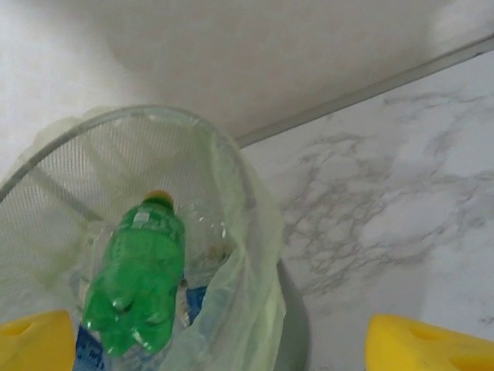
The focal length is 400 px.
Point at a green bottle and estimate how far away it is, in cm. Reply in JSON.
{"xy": [132, 292], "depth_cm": 24.9}
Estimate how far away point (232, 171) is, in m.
0.26
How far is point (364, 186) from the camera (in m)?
0.53
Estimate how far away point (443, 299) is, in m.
0.42
